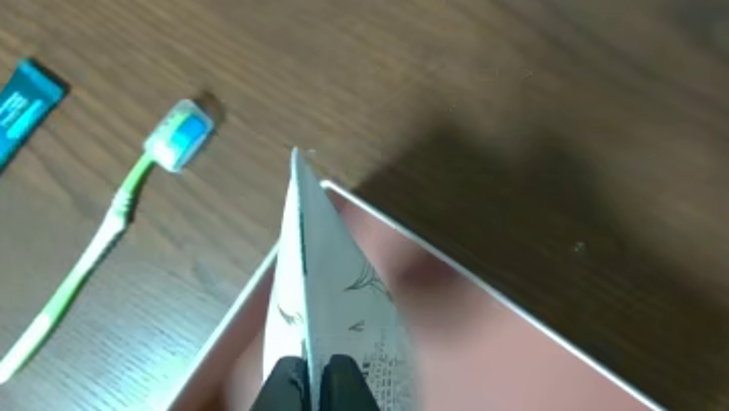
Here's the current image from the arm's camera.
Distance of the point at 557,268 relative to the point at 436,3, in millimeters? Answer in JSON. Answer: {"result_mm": 150}
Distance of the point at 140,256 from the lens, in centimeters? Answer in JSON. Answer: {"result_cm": 35.5}
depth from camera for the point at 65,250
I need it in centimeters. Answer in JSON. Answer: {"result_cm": 35.9}
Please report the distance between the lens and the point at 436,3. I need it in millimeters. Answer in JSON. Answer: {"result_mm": 346}
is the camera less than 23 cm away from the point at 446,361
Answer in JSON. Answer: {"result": false}
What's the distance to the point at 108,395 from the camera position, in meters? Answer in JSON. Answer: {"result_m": 0.354}
